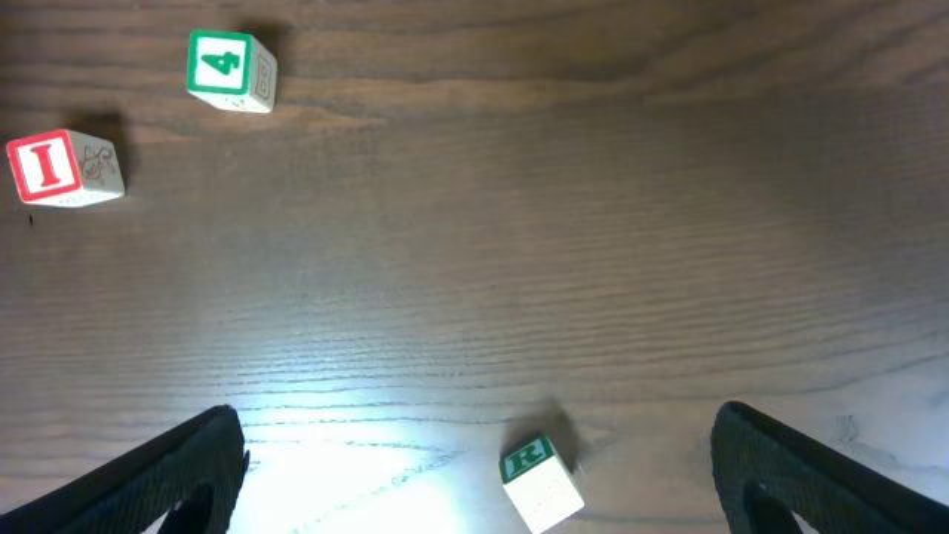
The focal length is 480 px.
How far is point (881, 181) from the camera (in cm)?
26.1
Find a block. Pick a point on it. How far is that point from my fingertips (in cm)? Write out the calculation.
Where the fingertips would meet: at (469, 441), depth ≈ 9.5 cm
Block: at (64, 162), depth ≈ 22.5 cm
Forward = object depth - fingertip depth = 22.5 - 9.5 = 13.0 cm
Right of the fingertips ≈ -19.1 cm
Down from the fingertips ≈ -8.3 cm
Distance = √(forward² + right² + down²) = √(13.0² + (-19.1)² + (-8.3)²) = 24.5 cm
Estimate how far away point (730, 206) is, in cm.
26.1
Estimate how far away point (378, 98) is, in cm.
25.6
